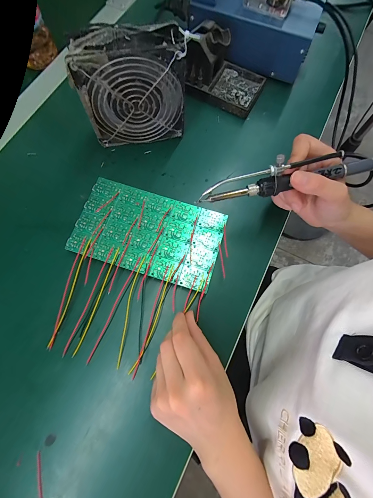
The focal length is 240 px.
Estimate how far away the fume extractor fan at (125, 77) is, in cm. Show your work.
Endpoints: (125, 24), (125, 144)
Real size ≈ 14.7 cm
Size in pixels = 144 − 24 = 120 px
Depth = focal length × real size ÷ size in pixels = 240 × 14.7 ÷ 120 = 29.4 cm
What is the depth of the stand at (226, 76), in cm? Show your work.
Endpoints: (187, 48), (264, 85)
Real size ≈ 12.4 cm
Size in pixels = √((264 − 187)² + (85 − 48)²) = 85 px
Depth = focal length × real size ÷ size in pixels = 240 × 12.4 ÷ 85 = 35.0 cm
